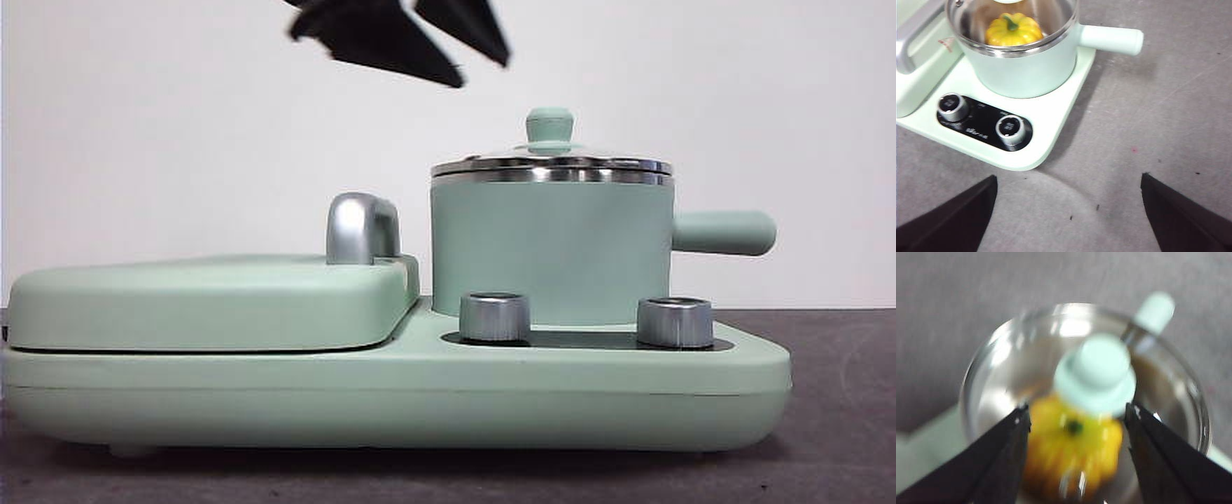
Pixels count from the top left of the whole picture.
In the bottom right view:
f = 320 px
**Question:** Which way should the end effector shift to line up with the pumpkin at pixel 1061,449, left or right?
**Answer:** left

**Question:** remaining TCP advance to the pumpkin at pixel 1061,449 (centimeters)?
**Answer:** 6.0 centimeters

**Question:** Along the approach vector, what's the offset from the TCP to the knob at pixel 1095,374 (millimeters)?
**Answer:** 47 millimeters

